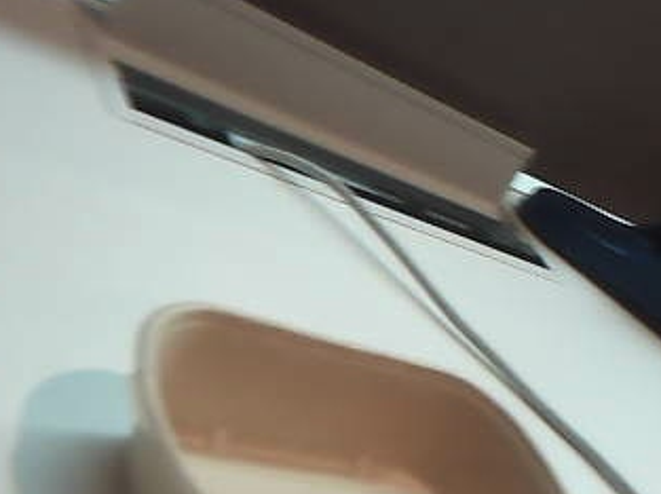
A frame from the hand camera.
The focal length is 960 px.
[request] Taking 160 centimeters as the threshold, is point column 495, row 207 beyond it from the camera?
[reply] No.
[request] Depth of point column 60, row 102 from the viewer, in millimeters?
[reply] 517 millimeters.
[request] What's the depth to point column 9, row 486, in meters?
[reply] 0.294 meters.
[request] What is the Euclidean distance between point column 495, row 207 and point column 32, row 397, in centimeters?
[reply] 55.8 centimeters.
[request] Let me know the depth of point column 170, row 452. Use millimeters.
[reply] 269 millimeters.
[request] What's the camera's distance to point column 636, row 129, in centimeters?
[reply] 88.0 centimeters.
